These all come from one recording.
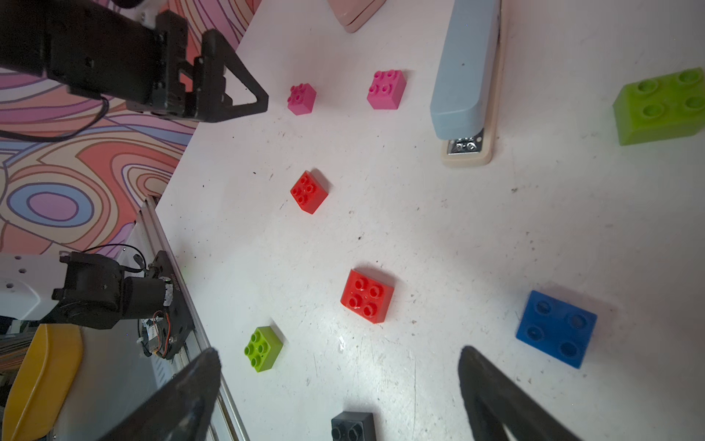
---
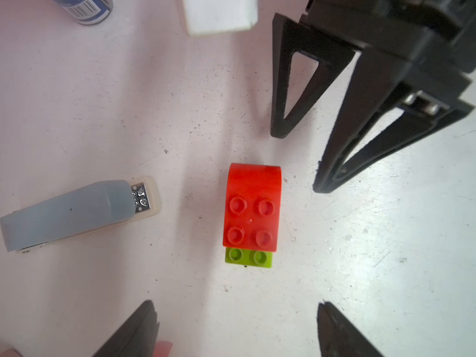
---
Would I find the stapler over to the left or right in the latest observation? left
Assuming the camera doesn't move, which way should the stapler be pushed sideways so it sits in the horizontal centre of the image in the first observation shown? left
